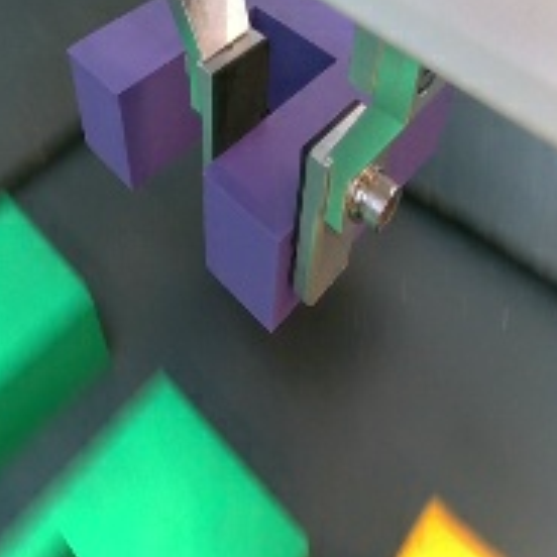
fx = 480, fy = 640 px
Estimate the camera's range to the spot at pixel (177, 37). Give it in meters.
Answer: Depth: 0.181 m.
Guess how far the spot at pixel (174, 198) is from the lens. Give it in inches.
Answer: I'd say 9.5 in.
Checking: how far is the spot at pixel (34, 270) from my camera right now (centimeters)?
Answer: That's 17.2 cm.
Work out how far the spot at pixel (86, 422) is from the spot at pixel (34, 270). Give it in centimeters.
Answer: Around 4.7 cm.
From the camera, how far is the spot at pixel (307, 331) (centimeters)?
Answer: Looks like 20.0 cm.
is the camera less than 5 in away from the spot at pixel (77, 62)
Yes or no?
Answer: no
